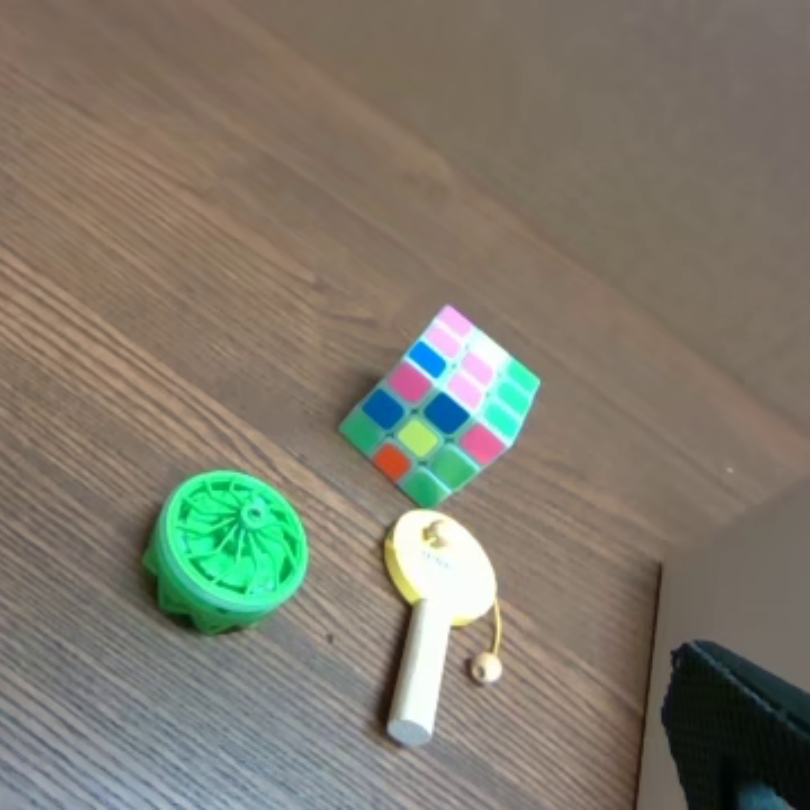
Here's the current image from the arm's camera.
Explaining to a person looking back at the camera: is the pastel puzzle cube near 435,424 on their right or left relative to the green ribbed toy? left
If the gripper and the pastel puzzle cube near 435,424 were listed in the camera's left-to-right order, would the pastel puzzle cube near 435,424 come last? yes
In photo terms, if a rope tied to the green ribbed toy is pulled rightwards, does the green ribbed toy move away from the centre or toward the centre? toward the centre
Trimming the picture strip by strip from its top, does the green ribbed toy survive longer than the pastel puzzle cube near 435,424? yes
